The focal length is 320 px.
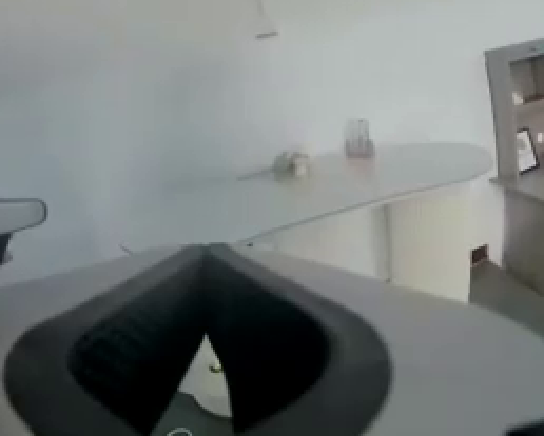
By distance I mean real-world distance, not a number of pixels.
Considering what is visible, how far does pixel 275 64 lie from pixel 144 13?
0.604m

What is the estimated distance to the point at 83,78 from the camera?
1124 mm

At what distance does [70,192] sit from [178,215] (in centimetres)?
70.7

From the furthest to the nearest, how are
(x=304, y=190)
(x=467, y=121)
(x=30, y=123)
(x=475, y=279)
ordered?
1. (x=475, y=279)
2. (x=467, y=121)
3. (x=30, y=123)
4. (x=304, y=190)

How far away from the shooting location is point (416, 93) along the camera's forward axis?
4.328 feet

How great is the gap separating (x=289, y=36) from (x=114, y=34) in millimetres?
759

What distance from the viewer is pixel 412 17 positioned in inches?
46.89

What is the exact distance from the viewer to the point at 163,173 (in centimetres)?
132.5

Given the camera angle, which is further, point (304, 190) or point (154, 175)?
point (154, 175)

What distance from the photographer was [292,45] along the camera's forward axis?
117.7 cm

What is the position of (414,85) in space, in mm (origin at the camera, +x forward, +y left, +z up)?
(1304, -647, 531)

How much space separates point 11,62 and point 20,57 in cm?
5.5

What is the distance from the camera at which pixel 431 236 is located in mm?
1071

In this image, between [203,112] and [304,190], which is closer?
[304,190]

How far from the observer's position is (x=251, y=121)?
1278mm

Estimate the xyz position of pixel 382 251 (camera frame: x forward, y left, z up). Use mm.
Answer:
(1608, -523, -174)

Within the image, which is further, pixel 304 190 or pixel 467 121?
pixel 467 121

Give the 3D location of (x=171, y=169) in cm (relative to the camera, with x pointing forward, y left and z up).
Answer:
(132.1, 42.2, 19.1)

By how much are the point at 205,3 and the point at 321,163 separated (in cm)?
81.1

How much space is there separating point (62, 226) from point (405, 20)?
1856 mm

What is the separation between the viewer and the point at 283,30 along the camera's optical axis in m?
1.149

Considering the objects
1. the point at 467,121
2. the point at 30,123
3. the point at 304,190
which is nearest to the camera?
the point at 304,190

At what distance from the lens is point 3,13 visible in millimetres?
942
